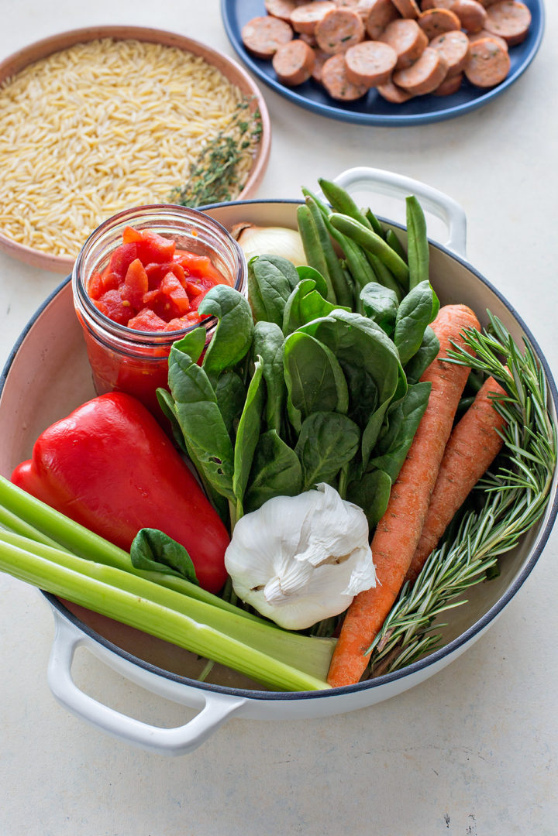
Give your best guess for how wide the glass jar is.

0.074m.

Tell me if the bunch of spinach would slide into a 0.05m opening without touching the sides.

No.

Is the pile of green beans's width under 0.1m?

Yes.

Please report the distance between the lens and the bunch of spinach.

0.496m.

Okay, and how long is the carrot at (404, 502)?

0.184m.

